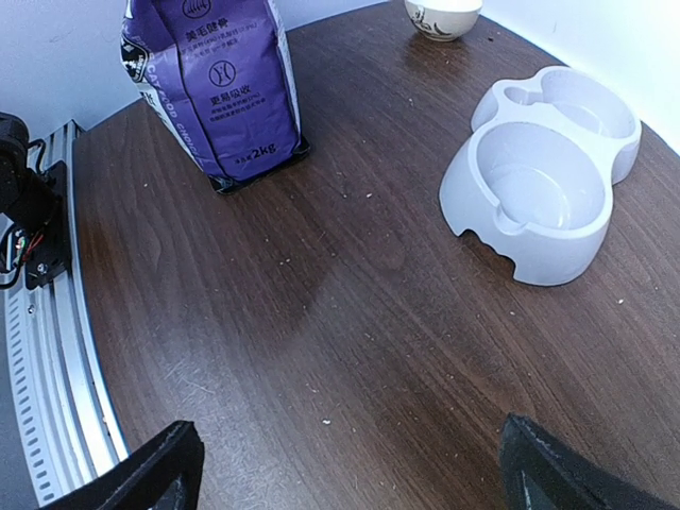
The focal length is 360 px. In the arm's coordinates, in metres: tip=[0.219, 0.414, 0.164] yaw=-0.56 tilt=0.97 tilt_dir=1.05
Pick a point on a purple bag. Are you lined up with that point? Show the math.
Purple bag: at (206, 61)
Going straight down, the gripper lands at: (365, 450)
Error right in the image ≈ -0.105 m
Error up in the image ≈ 0.246 m
Image right, in the arm's axes = (cos(yaw), sin(yaw)) = (cos(-0.56), sin(-0.56)) = (0.847, -0.531)
Image up, in the arm's axes = (-sin(yaw), cos(yaw)) = (0.531, 0.847)
Move = error right · image right + error up · image up = -0.105 · (0.847, -0.531) + 0.246 · (0.531, 0.847) = (0.042, 0.264) m
Goal = tip + move = (0.219, 0.414) + (0.042, 0.264) = (0.261, 0.678) m
Length of the move = √(0.042² + 0.264²) = 0.267 m
Lined up (within 0.02 m)? 0.267 ≥ 0.02, so no
